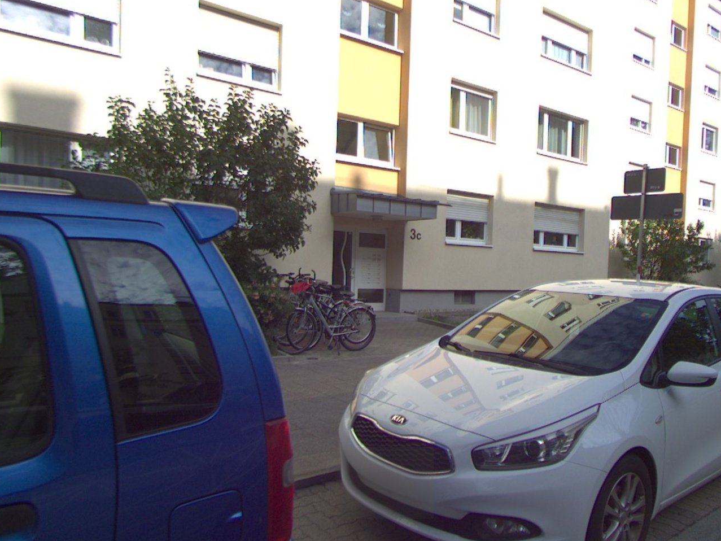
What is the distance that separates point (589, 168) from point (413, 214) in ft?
26.3

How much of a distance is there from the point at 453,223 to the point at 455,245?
89 centimetres

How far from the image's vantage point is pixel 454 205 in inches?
582

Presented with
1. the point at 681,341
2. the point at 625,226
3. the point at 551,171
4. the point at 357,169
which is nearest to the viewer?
the point at 681,341

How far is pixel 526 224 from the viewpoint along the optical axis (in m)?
16.1

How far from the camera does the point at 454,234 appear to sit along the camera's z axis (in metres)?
15.2

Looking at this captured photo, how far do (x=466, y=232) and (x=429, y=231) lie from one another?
1.74 meters

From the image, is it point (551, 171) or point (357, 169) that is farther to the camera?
point (551, 171)

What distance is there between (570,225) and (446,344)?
14968 mm

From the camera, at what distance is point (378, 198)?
39.0 ft

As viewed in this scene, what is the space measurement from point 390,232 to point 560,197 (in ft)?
20.1

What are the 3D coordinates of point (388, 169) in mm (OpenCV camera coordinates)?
(739, -2382, 13776)

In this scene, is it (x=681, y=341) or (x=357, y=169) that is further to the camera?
(x=357, y=169)

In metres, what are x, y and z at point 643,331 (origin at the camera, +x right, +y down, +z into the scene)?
(1.77, 0.36, 3.39)

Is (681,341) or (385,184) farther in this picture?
(385,184)

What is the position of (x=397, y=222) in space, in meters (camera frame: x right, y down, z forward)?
(0.96, -1.14, 13.94)

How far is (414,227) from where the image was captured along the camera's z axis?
544 inches

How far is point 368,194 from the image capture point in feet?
38.4

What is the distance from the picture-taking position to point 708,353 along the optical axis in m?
3.91

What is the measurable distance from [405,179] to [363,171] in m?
1.08

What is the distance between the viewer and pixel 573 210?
17597 millimetres

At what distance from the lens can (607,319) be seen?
5429 mm

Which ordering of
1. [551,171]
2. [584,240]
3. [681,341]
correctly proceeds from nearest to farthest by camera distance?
[681,341]
[551,171]
[584,240]
